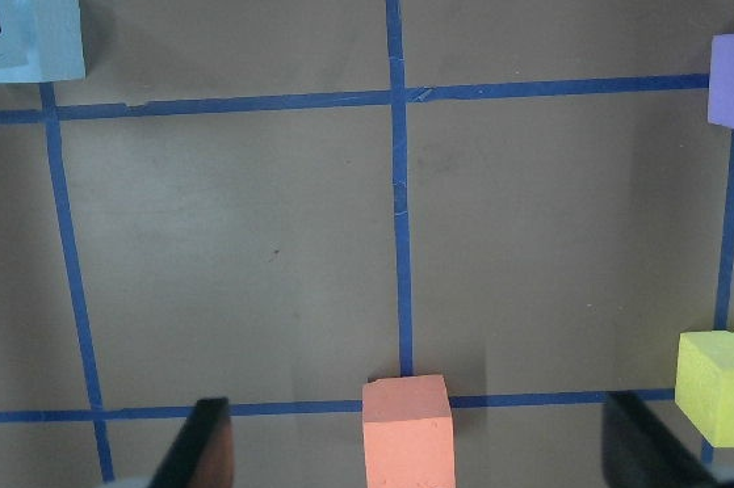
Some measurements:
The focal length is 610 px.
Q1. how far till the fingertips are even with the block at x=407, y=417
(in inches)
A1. About 9.4 in.

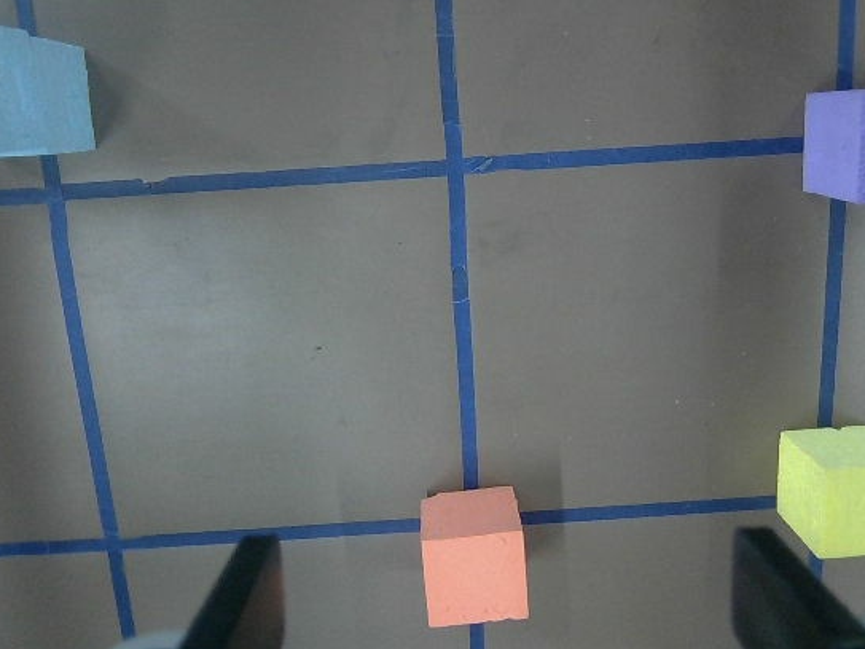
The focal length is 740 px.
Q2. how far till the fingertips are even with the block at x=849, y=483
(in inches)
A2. About 10.4 in.

